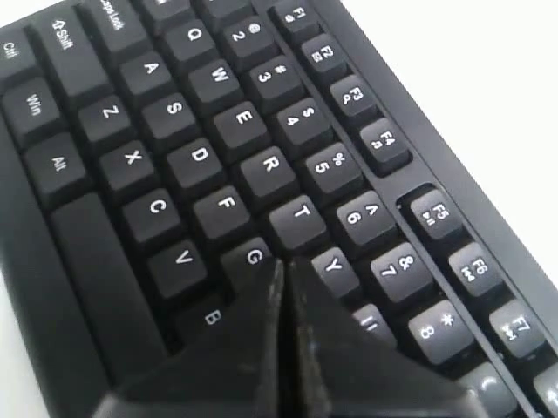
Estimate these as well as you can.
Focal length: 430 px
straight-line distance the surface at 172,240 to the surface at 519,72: 0.153 meters
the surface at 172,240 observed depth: 0.132 meters
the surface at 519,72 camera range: 0.178 meters
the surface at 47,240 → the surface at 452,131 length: 0.149 meters
